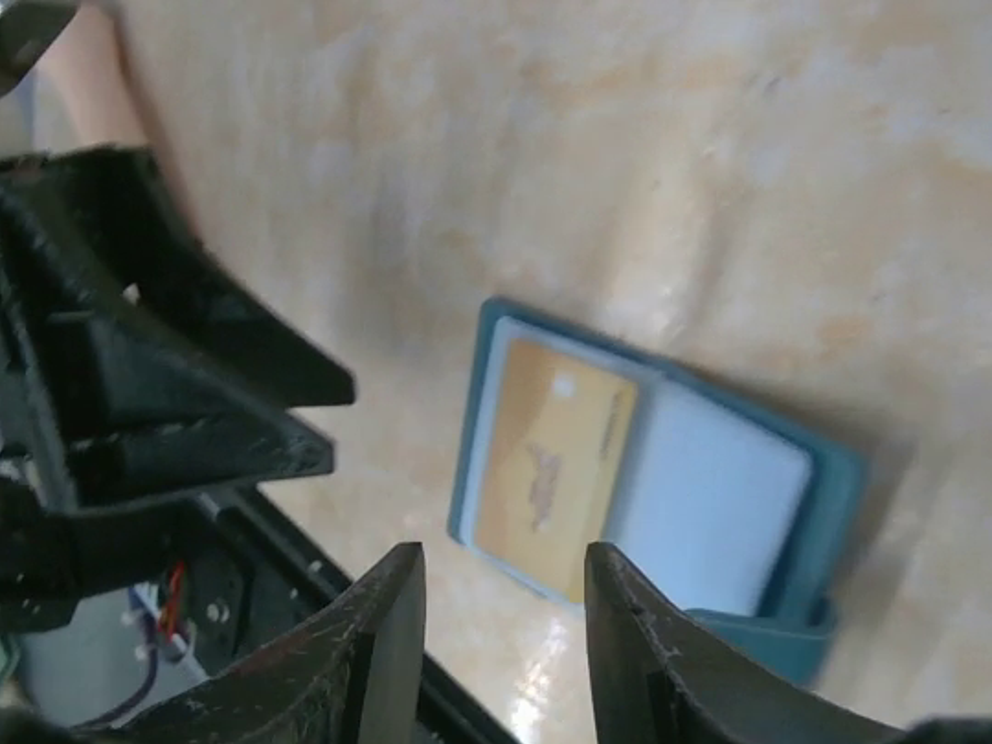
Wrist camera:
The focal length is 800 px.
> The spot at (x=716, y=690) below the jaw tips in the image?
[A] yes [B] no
A
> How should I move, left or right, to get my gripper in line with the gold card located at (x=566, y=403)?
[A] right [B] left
A
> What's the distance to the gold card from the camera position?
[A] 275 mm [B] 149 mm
A
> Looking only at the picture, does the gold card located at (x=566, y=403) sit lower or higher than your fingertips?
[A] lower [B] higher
B
